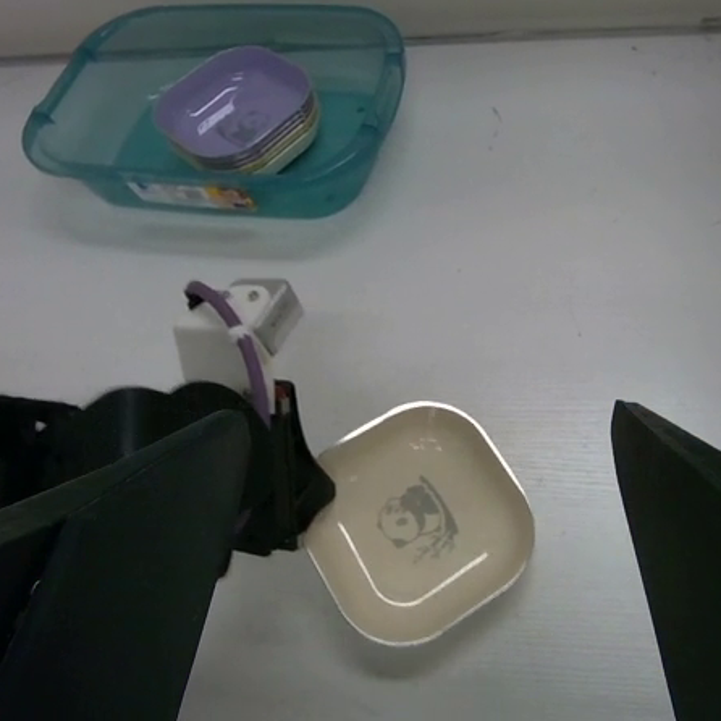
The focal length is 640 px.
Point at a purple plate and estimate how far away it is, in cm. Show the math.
Position in the image: (223, 110)
Edge pixels: (177, 143), (290, 63)
Span in the image = √((290 − 177)² + (143 − 63)²) = 138 px
Real span ≈ 14.1 cm
Depth = focal length × real span / span in the image = 640 × 14.1 / 138 = 65.4 cm
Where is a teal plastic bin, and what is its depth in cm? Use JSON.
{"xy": [89, 131], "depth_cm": 68.3}
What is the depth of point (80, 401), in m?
0.56
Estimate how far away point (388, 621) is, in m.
0.43
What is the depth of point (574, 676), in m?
0.41
